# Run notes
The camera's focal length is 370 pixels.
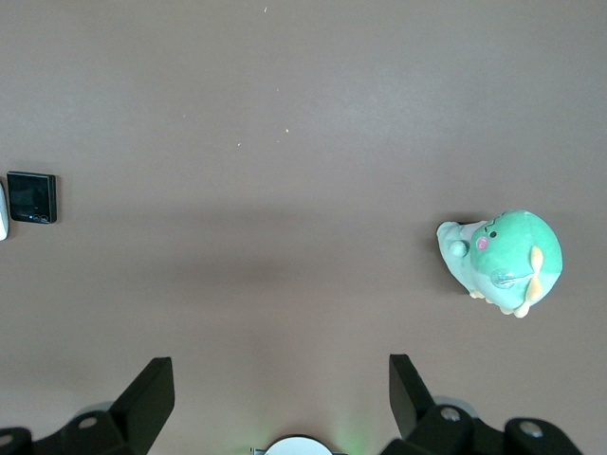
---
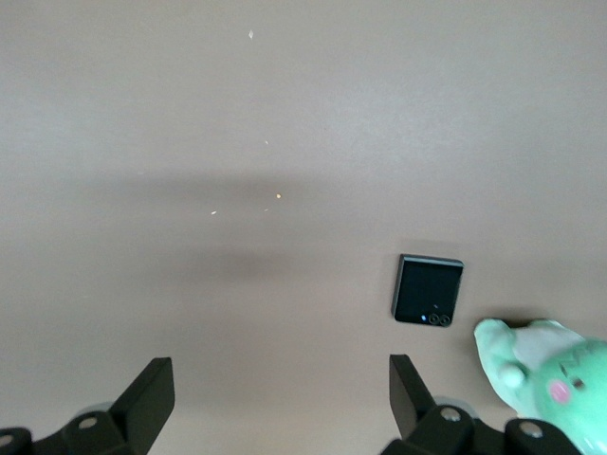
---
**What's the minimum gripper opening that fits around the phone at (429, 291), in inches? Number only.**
2.9

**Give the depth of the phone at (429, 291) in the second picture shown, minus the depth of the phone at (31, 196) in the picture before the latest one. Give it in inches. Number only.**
-6.9

